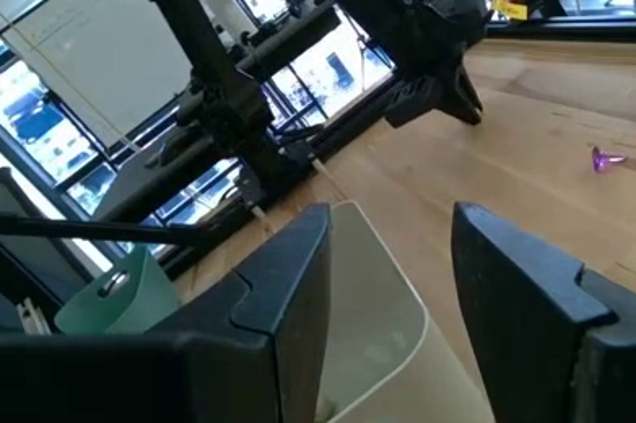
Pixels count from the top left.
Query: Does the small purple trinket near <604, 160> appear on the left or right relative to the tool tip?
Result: Right
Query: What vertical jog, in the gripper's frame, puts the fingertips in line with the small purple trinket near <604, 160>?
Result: Down by 9.9cm
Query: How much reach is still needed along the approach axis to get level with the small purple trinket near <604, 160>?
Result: 26.2cm
